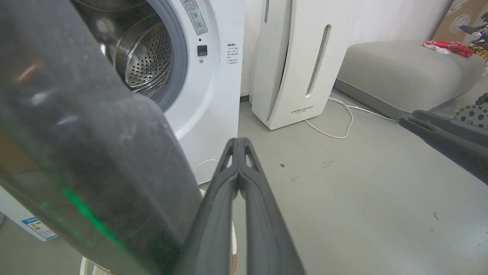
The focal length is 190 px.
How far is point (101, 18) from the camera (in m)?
0.579
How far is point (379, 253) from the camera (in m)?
0.549
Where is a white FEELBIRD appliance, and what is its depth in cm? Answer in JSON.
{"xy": [307, 26], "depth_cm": 67.7}
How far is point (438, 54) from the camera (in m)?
1.158
